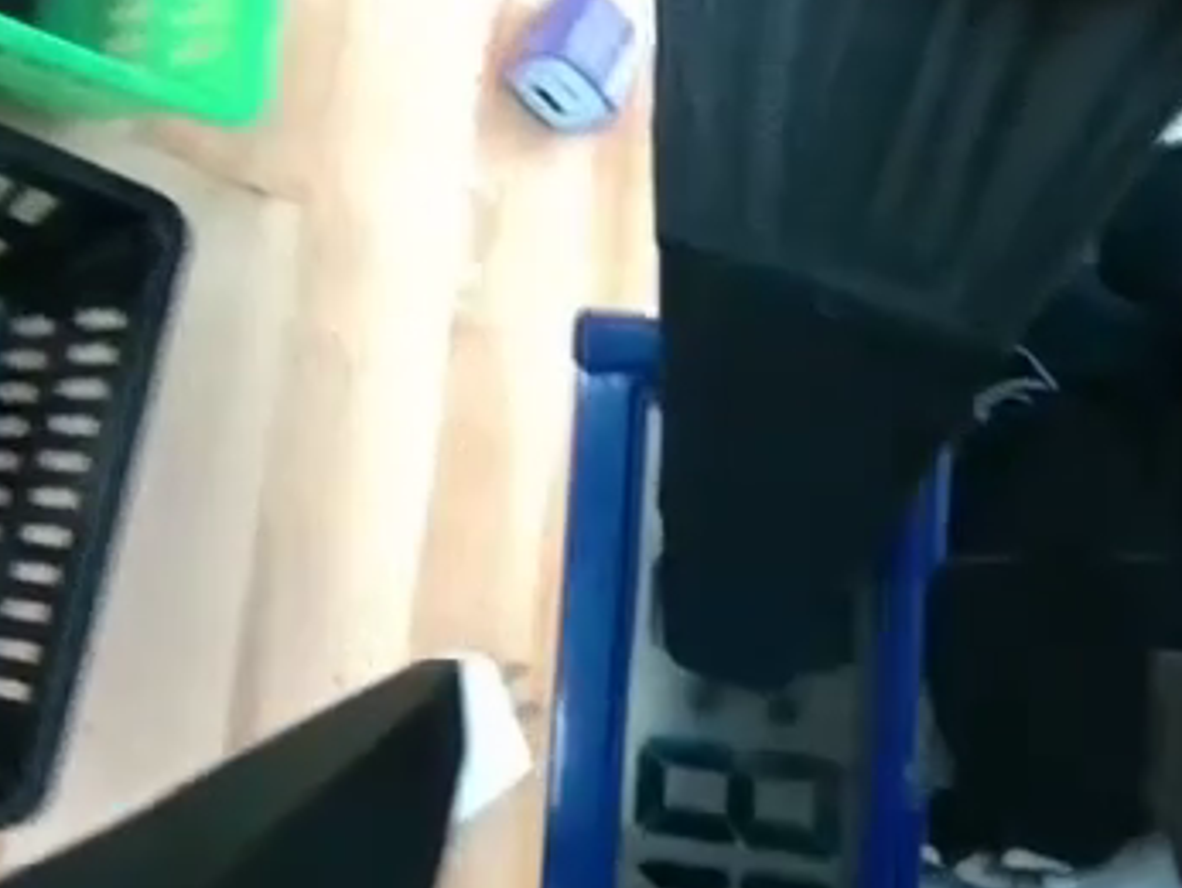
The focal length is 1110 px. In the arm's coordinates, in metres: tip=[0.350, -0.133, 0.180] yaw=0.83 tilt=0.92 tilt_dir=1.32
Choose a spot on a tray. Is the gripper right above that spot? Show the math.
Tray: pixel (70, 496)
Where the gripper would land: (80, 616)
Gap right in the picture ≈ -0.015 m
Gap up in the picture ≈ 0.024 m
Picture right, in the arm's axes = (cos(yaw), sin(yaw)) = (cos(0.83), sin(0.83)) = (0.675, 0.738)
Picture up, in the arm's axes = (-sin(yaw), cos(yaw)) = (-0.738, 0.675)
Move = gap right · picture right + gap up · picture up = -0.015 · (0.675, 0.738) + 0.024 · (-0.738, 0.675) = (-0.028, 0.005) m
Target = tip + move = (0.350, -0.133) + (-0.028, 0.005) = (0.322, -0.128) m
Distance to move = √((-0.028)² + 0.005²) = 0.028 m
Lined up (within 0.02 m)? 0.028 ≥ 0.02, so no
